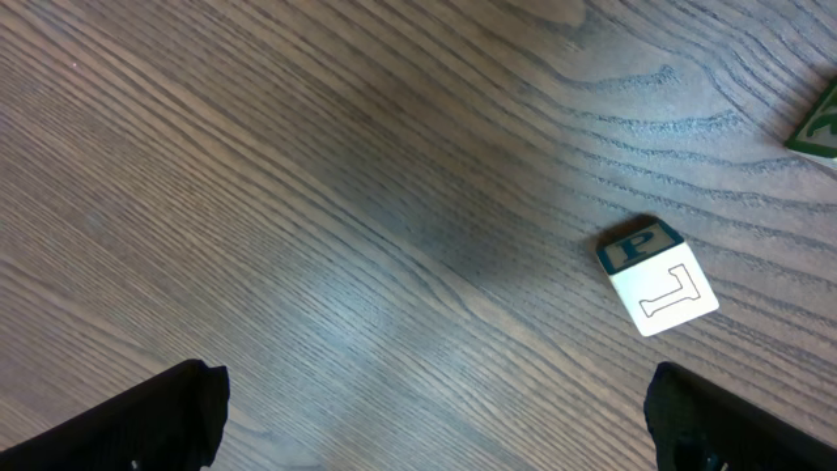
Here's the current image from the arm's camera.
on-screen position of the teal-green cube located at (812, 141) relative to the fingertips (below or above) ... above
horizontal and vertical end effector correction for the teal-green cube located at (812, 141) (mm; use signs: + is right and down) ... 138, -37
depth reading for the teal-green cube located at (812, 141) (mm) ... 147
